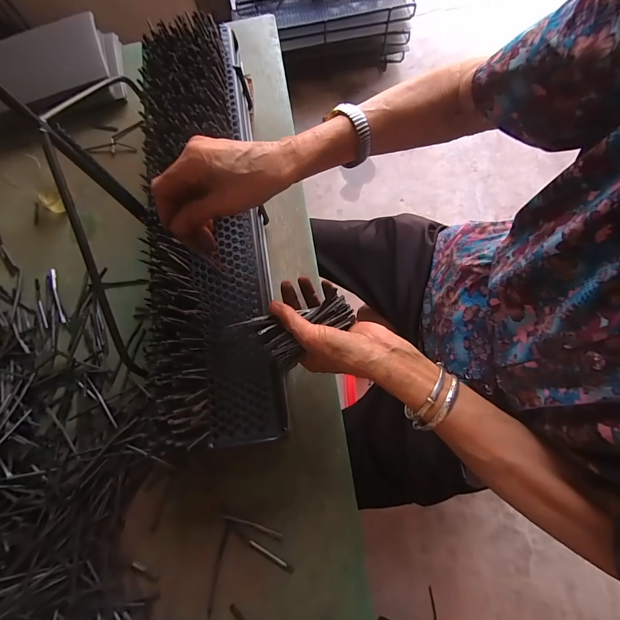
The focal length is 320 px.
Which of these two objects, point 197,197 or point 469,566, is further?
point 469,566

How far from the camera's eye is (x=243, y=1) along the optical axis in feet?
4.137

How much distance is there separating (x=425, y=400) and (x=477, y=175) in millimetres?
1162

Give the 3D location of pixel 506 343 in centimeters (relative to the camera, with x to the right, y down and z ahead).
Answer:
(18.5, 3.1, 31.0)

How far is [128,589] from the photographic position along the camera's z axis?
1.283 feet

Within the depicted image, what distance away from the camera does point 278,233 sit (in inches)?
19.96

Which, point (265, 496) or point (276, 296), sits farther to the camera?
point (276, 296)

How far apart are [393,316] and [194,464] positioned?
1.184 feet

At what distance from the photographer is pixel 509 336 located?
30.6 centimetres

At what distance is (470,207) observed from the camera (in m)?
1.177

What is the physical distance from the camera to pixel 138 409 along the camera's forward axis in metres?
0.446

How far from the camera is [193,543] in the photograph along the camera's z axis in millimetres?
404

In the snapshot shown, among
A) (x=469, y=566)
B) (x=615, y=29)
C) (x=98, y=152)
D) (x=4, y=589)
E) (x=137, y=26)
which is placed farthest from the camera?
(x=137, y=26)

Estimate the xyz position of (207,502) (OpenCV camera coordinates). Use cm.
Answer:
(-12.9, 24.1, 41.1)

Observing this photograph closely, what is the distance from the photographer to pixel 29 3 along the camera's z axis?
106.1cm

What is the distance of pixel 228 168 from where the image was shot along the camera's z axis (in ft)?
0.891

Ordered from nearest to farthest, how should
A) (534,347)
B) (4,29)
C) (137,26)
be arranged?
(534,347) → (4,29) → (137,26)

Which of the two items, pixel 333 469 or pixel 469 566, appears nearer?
pixel 333 469

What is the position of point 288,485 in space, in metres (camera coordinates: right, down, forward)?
(-0.028, 0.220, 0.411)

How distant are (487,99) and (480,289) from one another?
189 mm

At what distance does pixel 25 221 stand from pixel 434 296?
67.2cm

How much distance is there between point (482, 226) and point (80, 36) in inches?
31.28

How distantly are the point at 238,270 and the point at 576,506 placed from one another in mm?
388
